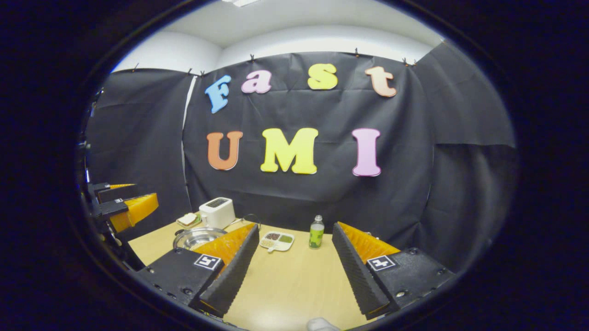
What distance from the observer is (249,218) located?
3.094ft

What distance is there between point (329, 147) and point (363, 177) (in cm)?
27.9

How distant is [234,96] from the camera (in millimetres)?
916

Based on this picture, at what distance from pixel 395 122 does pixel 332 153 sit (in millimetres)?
469

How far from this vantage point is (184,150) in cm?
86.8

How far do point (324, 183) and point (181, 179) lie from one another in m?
1.044

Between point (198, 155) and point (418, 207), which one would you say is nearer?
point (418, 207)

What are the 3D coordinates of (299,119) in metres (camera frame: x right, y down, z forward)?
(0.021, -0.350, 0.869)

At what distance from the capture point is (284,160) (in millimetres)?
901

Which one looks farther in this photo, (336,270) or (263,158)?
(263,158)

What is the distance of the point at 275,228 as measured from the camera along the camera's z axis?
0.794 meters

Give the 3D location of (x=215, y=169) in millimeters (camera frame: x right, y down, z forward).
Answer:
(-577, 0, 947)

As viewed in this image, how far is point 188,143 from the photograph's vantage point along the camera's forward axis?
86.1 cm

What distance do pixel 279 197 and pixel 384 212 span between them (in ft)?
2.226

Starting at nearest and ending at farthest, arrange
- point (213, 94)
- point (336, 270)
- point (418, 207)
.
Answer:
point (336, 270), point (418, 207), point (213, 94)

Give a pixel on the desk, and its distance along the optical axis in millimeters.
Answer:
(294, 280), 407 millimeters

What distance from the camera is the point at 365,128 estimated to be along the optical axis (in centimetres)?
77.1

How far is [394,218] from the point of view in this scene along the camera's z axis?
0.739m
